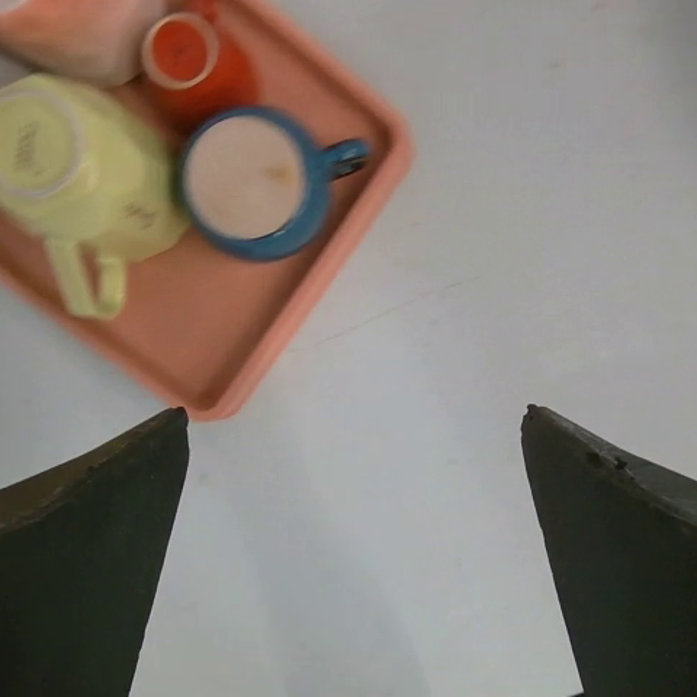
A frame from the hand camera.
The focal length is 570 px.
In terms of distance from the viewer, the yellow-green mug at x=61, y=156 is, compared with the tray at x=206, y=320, closer.
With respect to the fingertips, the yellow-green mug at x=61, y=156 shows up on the left side of the frame.
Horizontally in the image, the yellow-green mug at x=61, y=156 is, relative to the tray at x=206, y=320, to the left.
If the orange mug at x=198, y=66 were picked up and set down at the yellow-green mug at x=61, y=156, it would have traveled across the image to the left.
